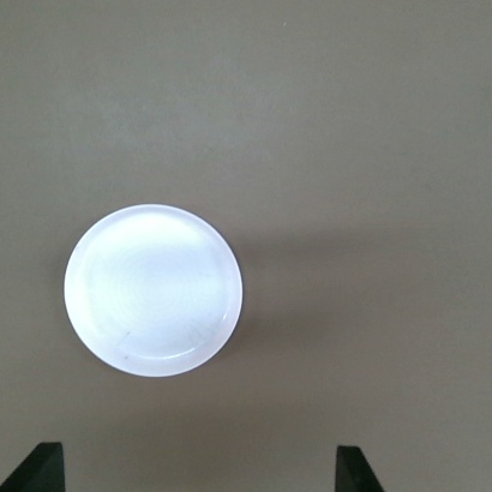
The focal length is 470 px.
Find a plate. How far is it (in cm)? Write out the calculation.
Location: (153, 285)
Endpoints: (64, 290), (241, 290)
Size in the image = 241 - 64 = 177 px
Actual size: about 18.6 cm
Depth = focal length * actual size / size in the image = 470 * 18.6 / 177 = 49.4 cm
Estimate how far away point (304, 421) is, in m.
0.549
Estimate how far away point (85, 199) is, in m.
0.481
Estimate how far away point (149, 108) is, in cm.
46.6
